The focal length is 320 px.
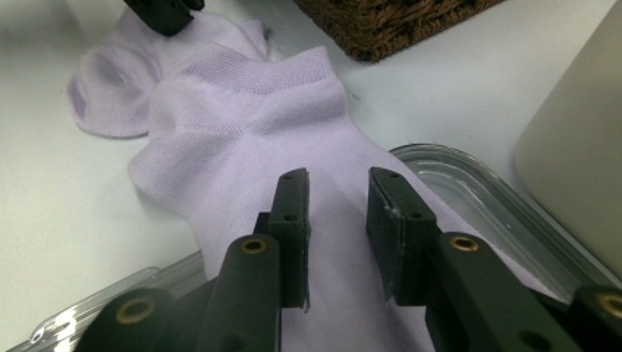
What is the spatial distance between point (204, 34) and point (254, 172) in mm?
91

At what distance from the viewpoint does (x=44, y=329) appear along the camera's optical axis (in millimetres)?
107

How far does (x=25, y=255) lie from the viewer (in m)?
0.123

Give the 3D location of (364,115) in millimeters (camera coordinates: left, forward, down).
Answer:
(-25, 148, -28)

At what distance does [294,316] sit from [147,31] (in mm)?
168

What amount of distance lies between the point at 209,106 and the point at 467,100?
0.116 meters

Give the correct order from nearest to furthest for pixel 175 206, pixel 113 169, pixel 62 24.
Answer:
pixel 175 206, pixel 113 169, pixel 62 24

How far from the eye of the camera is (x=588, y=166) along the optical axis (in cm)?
9.4

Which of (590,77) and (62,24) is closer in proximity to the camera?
(590,77)

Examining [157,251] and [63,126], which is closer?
[157,251]

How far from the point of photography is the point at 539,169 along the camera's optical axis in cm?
11.2

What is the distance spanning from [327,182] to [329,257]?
0.028 m

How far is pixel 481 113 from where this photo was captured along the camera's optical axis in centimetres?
14.4

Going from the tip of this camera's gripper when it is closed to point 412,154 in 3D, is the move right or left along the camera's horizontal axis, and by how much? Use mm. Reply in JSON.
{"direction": "right", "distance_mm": 34}

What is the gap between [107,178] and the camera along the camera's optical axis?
0.139m

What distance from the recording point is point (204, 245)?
0.105 metres

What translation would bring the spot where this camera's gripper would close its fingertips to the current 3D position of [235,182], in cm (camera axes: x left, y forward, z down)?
(3.6, 0.5, -0.4)

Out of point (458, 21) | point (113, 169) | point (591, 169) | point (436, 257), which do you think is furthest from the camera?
point (458, 21)

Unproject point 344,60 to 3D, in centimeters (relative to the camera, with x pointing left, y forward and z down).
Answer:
(-1.8, 16.7, -6.0)

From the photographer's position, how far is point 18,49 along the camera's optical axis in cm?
19.1

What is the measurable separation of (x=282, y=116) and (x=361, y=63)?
0.216 ft

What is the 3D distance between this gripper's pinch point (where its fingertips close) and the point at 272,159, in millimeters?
29

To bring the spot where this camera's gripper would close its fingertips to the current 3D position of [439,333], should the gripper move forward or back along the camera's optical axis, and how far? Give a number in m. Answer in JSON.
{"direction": "back", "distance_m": 0.048}

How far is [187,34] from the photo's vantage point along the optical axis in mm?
166

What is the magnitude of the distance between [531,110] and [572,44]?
0.180 feet

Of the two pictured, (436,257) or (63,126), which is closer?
(436,257)

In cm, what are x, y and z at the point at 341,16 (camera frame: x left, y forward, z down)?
(-1.5, 15.5, -7.8)
